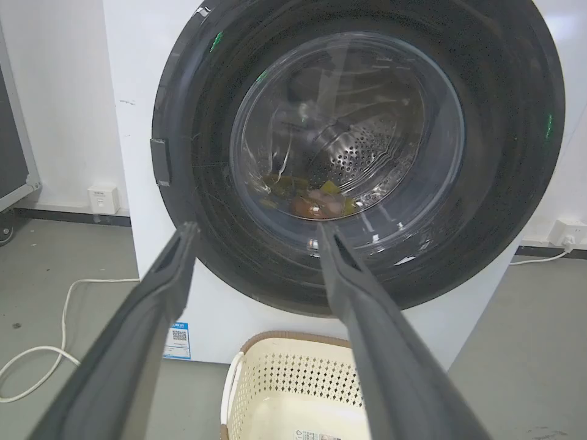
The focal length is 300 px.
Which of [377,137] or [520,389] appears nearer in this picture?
[377,137]

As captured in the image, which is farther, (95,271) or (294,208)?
(95,271)

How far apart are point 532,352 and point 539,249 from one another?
520 mm

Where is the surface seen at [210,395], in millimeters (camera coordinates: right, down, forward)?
(-164, 349, 581)

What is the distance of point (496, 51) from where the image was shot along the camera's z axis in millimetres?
330

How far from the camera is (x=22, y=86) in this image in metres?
0.819

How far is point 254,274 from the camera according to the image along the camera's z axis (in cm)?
45.4

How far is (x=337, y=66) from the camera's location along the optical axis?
0.371m

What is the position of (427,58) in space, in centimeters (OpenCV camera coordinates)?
(15.3, -18.6, 35.2)

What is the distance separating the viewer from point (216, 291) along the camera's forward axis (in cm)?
51.7

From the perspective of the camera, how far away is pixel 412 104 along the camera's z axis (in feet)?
1.326

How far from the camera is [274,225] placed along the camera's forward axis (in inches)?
18.90

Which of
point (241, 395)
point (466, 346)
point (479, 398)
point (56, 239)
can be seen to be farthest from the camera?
point (56, 239)

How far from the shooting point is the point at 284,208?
480 millimetres

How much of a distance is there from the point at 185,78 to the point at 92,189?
87.8 centimetres

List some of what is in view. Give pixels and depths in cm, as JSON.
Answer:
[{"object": "drum", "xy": [361, 153], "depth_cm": 44.8}]

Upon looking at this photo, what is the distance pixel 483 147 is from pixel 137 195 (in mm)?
466

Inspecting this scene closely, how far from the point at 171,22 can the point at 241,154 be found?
0.592 ft
